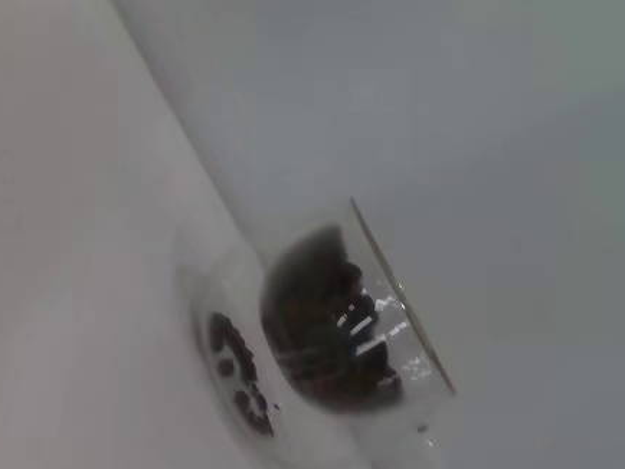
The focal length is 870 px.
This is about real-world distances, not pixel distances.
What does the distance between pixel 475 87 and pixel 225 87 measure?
160mm

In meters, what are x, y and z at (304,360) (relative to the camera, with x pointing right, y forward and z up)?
(-0.003, 0.314, -0.045)

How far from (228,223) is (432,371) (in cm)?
25.0

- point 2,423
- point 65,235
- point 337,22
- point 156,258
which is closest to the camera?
point 2,423

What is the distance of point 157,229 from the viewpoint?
0.356 metres

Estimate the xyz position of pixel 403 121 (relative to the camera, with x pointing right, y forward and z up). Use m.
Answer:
(0.059, 0.576, 0.074)

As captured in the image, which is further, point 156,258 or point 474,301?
point 474,301

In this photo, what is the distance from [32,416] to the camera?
0.176 metres

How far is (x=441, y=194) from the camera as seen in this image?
58.9 cm

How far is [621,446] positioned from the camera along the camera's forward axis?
63.6 centimetres

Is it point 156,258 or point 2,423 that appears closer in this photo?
point 2,423

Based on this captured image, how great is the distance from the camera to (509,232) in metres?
0.597

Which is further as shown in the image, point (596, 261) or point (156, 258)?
point (596, 261)

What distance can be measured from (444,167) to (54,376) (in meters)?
0.423

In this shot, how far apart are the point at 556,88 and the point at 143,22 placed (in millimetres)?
266

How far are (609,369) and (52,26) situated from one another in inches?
17.63

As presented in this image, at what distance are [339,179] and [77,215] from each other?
33.3cm

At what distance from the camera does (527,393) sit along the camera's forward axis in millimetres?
624

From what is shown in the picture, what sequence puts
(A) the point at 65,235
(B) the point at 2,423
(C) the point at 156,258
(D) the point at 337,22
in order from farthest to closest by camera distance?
(D) the point at 337,22 > (C) the point at 156,258 > (A) the point at 65,235 > (B) the point at 2,423

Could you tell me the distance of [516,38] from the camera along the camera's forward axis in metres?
0.566

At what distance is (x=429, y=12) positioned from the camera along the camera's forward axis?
0.559 metres

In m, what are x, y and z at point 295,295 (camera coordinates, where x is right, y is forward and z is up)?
(-0.006, 0.311, -0.022)

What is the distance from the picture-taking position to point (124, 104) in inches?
16.32
